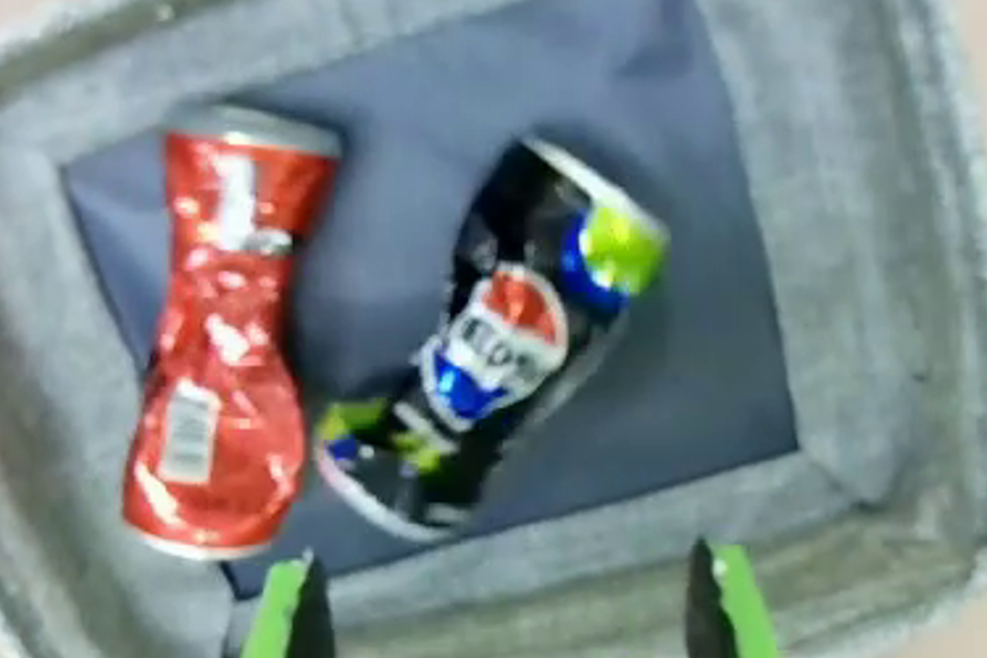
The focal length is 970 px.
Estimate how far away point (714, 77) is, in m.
0.27
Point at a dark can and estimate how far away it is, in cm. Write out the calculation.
Location: (556, 248)
Edges: (371, 516), (606, 179)
Apparent size = √((606 - 371)² + (516 - 179)²) = 411 px
True size ≈ 11.2 cm
Distance = focal length × true size / apparent size = 970 × 11.2 / 411 = 26.4 cm
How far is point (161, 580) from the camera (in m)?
0.32
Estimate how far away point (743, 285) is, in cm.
29.1
